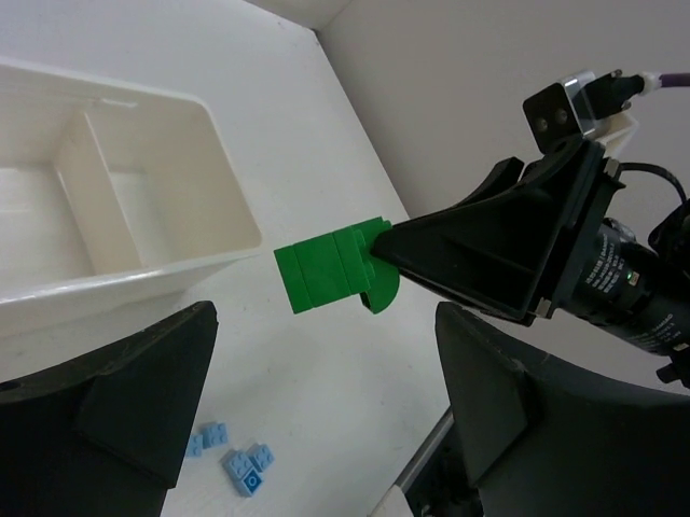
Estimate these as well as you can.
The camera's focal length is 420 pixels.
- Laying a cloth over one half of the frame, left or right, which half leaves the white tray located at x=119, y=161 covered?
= left
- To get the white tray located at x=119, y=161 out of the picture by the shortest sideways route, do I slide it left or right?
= left
